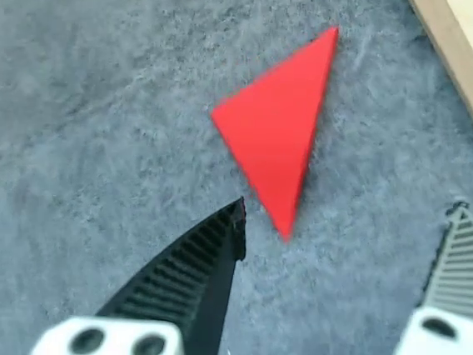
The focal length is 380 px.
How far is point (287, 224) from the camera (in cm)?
17.0
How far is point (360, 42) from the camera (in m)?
0.158
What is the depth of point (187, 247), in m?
0.104
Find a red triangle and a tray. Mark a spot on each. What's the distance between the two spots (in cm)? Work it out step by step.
Red triangle: at (279, 130), depth ≈ 16.3 cm
Tray: at (462, 72), depth ≈ 14.4 cm
Offset across the image ≈ 7.2 cm
Depth offset = 16.3 − 14.4 = 1.9 cm
Distance = √(offset across the image² + depth offset²) = √(7.2² + 1.9²) = 7.4 cm
